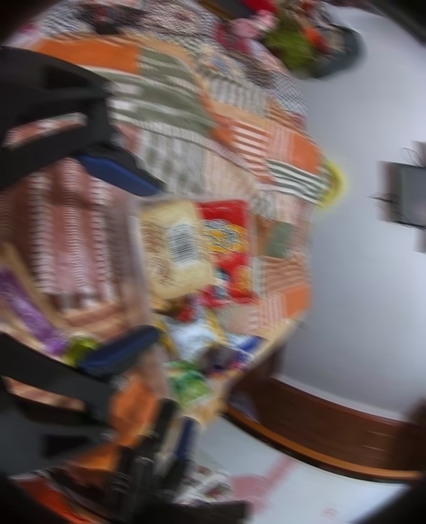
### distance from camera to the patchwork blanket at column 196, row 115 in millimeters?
223 mm

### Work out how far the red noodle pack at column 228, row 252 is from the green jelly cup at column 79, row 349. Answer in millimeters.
183 mm

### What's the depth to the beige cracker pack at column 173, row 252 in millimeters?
152 mm

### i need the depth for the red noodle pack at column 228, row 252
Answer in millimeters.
204 mm

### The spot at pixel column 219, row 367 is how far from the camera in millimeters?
234 mm

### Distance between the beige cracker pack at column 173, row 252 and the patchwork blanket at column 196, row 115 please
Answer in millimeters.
210 mm

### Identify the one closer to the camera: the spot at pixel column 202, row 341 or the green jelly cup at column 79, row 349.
The green jelly cup at column 79, row 349

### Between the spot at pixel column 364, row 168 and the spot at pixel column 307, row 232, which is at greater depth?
The spot at pixel column 364, row 168

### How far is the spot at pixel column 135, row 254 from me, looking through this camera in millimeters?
146 mm

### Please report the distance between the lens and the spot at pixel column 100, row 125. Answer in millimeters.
56 mm

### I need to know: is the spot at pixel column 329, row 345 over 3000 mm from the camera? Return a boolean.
False

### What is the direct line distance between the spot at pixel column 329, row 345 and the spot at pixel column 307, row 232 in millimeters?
1406 mm

